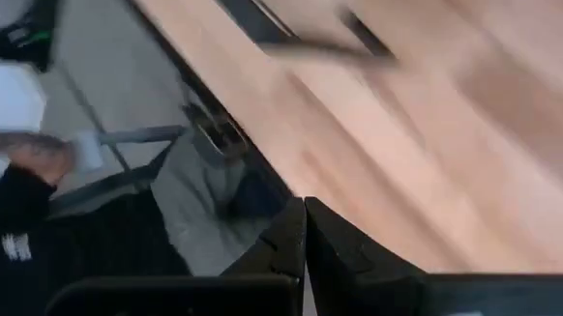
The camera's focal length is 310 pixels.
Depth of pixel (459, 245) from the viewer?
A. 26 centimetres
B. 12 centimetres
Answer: A
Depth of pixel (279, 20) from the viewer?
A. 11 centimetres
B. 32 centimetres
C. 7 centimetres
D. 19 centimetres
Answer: B
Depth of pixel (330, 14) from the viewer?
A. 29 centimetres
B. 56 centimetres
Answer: A
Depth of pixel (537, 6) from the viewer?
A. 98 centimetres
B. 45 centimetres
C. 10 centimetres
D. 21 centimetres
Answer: D
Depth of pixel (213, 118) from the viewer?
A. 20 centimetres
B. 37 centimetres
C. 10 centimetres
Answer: B
